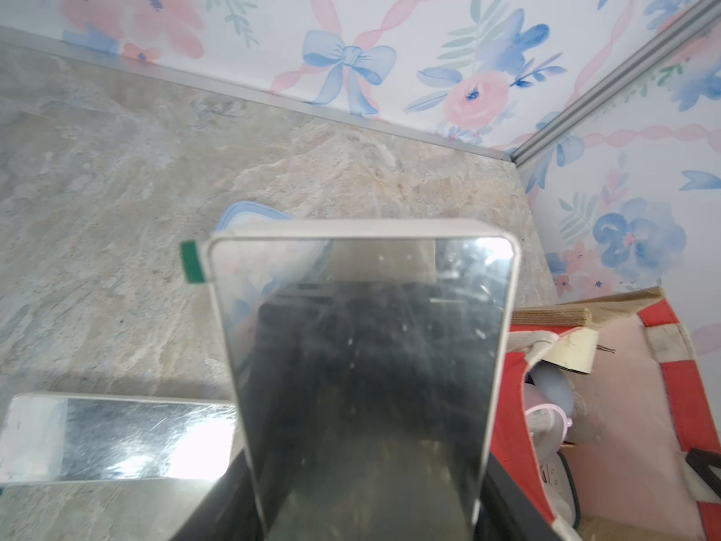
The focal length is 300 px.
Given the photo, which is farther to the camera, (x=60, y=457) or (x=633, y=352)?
(x=633, y=352)

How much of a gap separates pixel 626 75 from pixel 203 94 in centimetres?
72.8

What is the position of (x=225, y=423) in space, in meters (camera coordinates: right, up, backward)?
(-0.126, -0.135, -0.291)

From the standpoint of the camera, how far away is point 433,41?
458mm

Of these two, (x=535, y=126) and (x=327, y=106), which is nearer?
(x=327, y=106)

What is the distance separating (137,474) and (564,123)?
0.870 metres

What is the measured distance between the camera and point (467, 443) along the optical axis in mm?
70

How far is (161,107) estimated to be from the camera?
38.5cm

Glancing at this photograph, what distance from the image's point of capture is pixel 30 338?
0.273 meters

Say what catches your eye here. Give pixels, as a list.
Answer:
- alarm clock [361, 356]

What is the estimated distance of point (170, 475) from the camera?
27.0cm

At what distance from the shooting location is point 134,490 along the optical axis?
0.883ft

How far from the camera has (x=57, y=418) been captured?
0.816ft

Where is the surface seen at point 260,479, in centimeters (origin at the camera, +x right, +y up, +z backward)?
(-2.5, -4.9, -7.7)

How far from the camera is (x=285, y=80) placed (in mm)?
468

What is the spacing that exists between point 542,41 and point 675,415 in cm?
53.0

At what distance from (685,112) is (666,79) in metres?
0.070

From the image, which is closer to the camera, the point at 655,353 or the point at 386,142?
the point at 655,353
